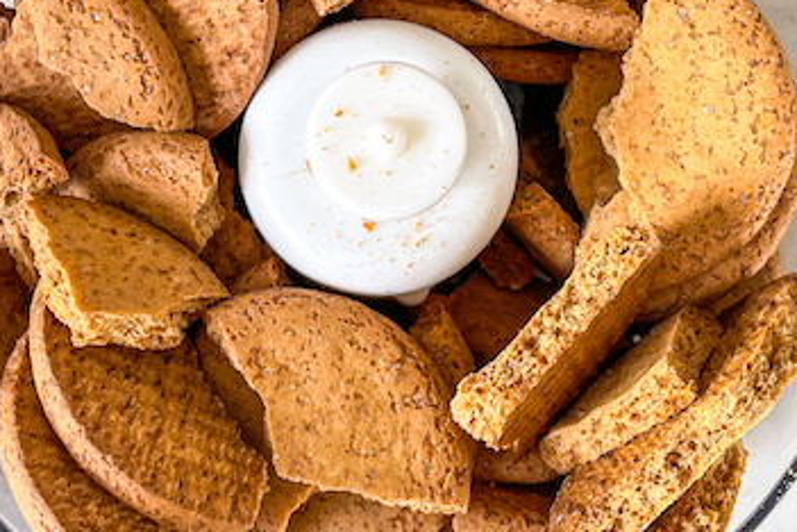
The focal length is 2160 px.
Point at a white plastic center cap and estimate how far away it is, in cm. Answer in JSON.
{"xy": [387, 139], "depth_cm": 37.2}
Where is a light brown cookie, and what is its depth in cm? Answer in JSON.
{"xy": [702, 119], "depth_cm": 37.0}
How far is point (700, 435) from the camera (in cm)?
35.9
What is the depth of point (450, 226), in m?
0.39
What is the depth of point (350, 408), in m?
0.37
